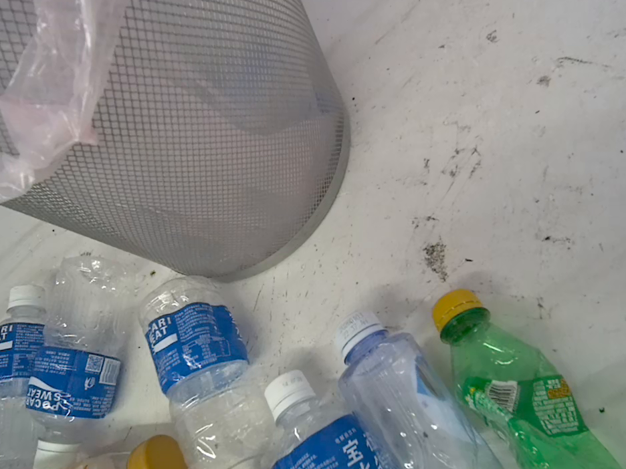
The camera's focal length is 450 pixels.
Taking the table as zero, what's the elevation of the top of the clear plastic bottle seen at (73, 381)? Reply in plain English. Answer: The top of the clear plastic bottle seen at (73, 381) is 6.2 centimetres above the table.
